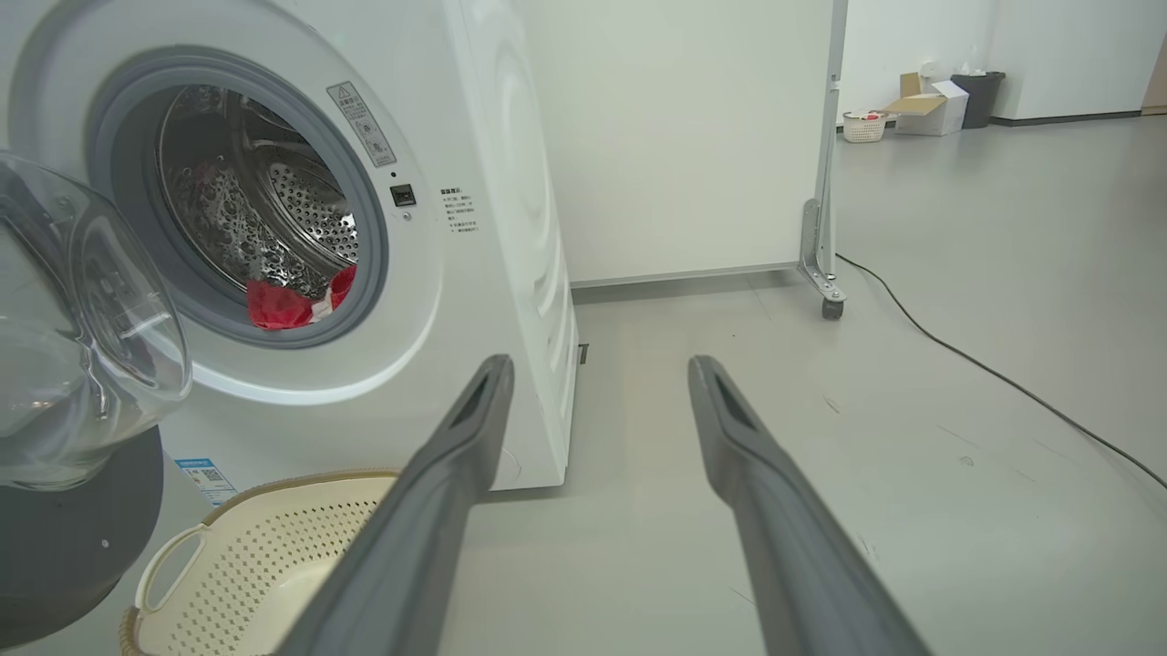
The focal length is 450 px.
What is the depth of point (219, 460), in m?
0.60
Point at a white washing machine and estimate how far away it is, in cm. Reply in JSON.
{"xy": [212, 130], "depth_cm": 50.2}
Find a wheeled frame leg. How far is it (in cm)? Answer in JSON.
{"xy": [812, 210], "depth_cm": 95.6}
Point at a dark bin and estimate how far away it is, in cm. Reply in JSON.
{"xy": [982, 85], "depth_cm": 217.5}
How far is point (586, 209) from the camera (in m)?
0.98
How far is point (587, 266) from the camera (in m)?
1.06
